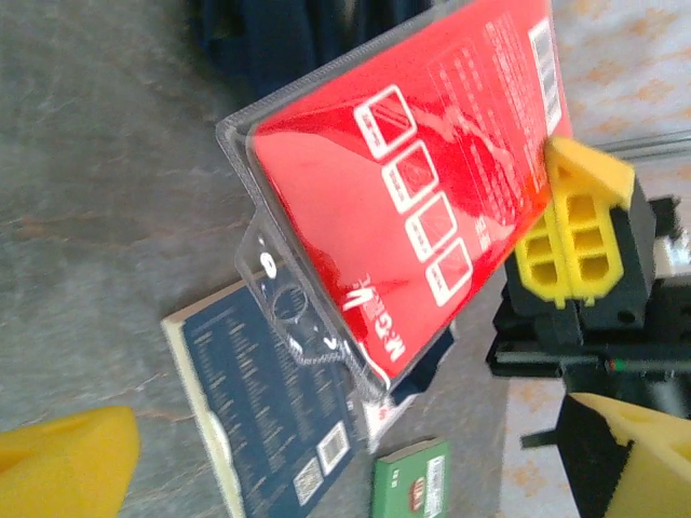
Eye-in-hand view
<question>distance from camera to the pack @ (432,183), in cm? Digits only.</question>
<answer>12.4</answer>
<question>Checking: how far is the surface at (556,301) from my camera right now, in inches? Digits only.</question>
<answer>6.9</answer>
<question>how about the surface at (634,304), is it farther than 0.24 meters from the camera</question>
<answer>No.</answer>
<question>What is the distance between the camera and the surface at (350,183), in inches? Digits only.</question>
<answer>4.2</answer>
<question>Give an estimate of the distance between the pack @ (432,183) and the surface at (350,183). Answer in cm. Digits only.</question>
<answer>2.9</answer>
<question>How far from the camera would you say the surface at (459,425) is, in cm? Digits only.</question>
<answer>57.1</answer>
